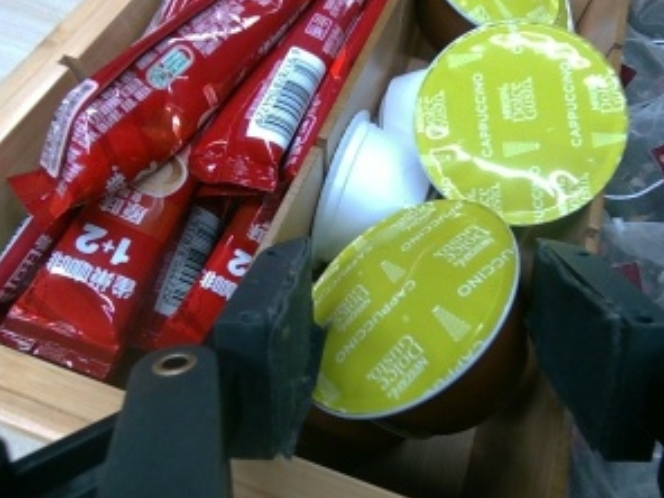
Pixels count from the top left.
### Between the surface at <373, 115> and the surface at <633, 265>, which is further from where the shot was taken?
surface at <373, 115>

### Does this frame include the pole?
No

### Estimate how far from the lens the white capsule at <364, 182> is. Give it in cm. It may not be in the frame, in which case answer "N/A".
14.0

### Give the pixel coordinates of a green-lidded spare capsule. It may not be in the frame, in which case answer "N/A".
<519, 122>

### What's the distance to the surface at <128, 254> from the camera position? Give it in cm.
12.5

